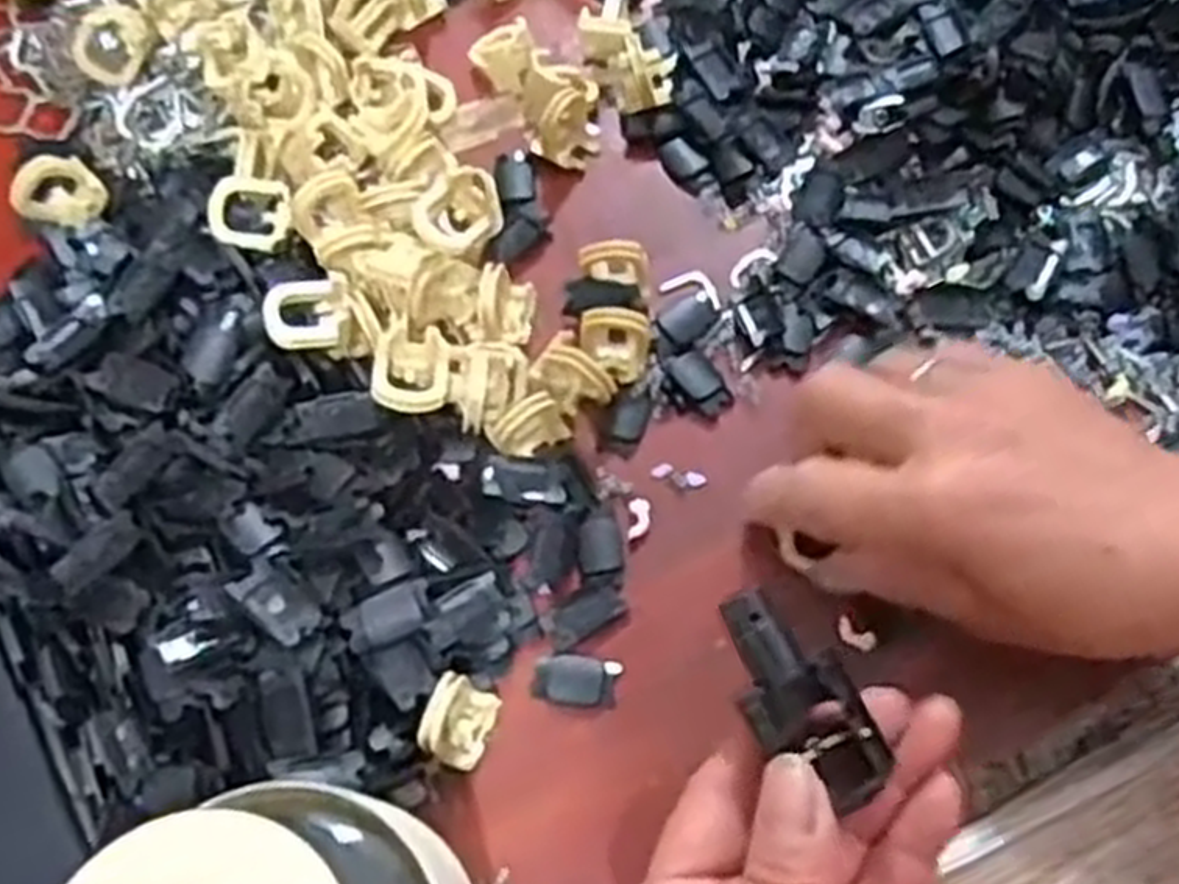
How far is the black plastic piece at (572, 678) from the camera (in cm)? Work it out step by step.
Edges: (534, 673), (615, 690)
Physical size ≈ 2.4 cm
Size in pixels = √((615 - 534)² + (690 - 673)²) = 83 px
Focal length ≈ 1190 px
Distance from the camera = focal length × physical size / size in pixels = 1190 × 2.4 / 83 = 34.4 cm
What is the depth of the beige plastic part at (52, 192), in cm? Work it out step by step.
Edges: (8, 193), (109, 194)
Physical size ≈ 3.3 cm
Size in pixels = √((109 - 8)² + (194 - 193)²) = 101 px
Distance from the camera = focal length × physical size / size in pixels = 1190 × 3.3 / 101 = 38.9 cm
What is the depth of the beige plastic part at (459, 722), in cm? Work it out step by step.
Edges: (473, 682), (439, 765)
Physical size ≈ 2.4 cm
Size in pixels = √((473 - 439)² + (765 - 682)²) = 90 px
Distance from the camera = focal length × physical size / size in pixels = 1190 × 2.4 / 90 = 31.7 cm
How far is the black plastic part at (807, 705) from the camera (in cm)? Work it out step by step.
Edges: (740, 593), (857, 810)
Physical size ≈ 5.7 cm
Size in pixels = √((857 - 740)² + (810 - 593)²) = 247 px
Distance from the camera = focal length × physical size / size in pixels = 1190 × 5.7 / 247 = 27.5 cm
